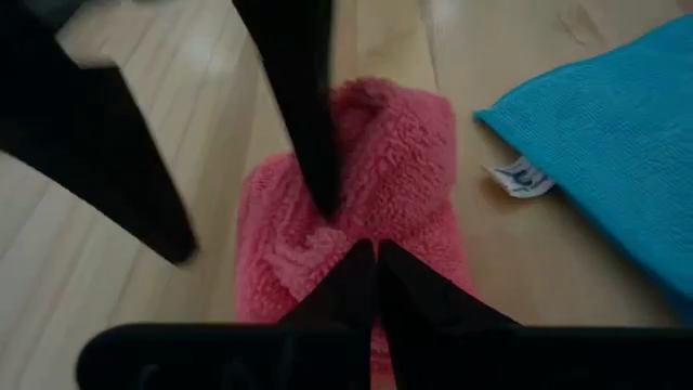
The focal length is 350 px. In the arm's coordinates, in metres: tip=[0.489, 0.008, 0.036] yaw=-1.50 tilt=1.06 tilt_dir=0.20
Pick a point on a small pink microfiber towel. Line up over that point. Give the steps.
Small pink microfiber towel: at (393, 119)
Going straight down, the gripper lands at: (397, 306)
Error right in the image ≈ 0.010 m
Error up in the image ≈ 0.044 m
Image right, in the arm's axes = (cos(yaw), sin(yaw)) = (cos(-1.50), sin(-1.50)) = (0.071, -0.997)
Image up, in the arm's axes = (-sin(yaw), cos(yaw)) = (0.997, 0.071)
Move = error right * image right + error up * image up = 0.010 * (0.071, -0.997) + 0.044 * (0.997, 0.071) = (0.045, -0.007) m
Target = tip + move = (0.489, 0.008) + (0.045, -0.007) = (0.534, 0.001) m
Length of the move = sqrt(0.045^2 + (-0.007)^2) = 0.046 m
Lined up to begin with (within 0.02 m)? 0.046 >= 0.02, so no
